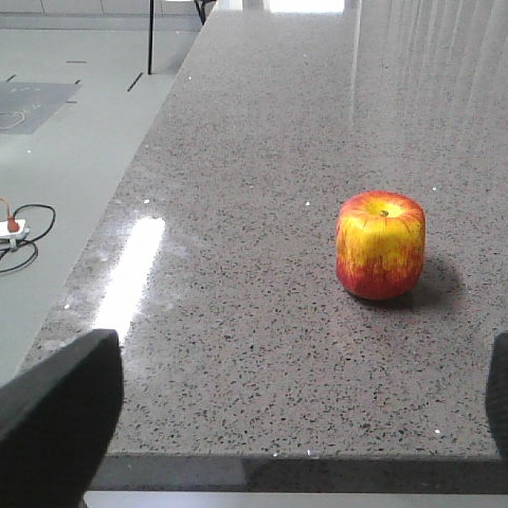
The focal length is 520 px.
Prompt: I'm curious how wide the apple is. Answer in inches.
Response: 2.3

